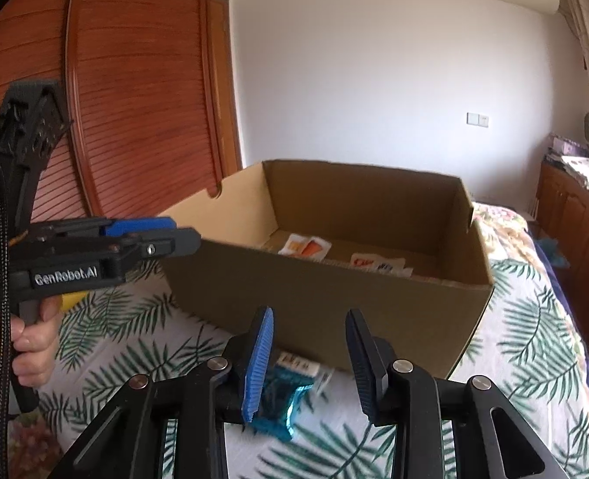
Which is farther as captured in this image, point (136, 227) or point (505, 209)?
point (505, 209)

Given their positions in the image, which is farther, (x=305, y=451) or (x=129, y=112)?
(x=129, y=112)

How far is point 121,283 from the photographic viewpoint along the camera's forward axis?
0.350ft

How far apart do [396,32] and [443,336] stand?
202.1 cm

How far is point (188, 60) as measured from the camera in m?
0.937

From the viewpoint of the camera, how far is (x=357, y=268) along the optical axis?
0.498 feet

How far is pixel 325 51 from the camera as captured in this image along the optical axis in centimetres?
162.4

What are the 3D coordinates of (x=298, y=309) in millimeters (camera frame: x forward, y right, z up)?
(195, 3, -52)

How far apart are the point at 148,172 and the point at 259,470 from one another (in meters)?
1.029

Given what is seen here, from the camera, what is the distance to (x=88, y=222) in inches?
6.36

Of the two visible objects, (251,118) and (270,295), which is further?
(251,118)

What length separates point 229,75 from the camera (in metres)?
1.908

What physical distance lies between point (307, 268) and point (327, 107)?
1978mm

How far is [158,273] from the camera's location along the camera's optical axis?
0.378 meters

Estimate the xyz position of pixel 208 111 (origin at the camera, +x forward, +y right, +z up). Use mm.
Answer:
(1139, -417, 615)

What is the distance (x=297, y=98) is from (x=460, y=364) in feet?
6.888

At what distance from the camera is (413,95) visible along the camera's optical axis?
60.91 inches

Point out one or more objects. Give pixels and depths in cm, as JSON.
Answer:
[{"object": "white packet", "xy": [298, 365], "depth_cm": 21.3}, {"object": "blue snack packet", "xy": [281, 400], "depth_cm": 18.4}, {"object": "slatted wooden door", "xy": [142, 87], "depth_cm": 77.4}]
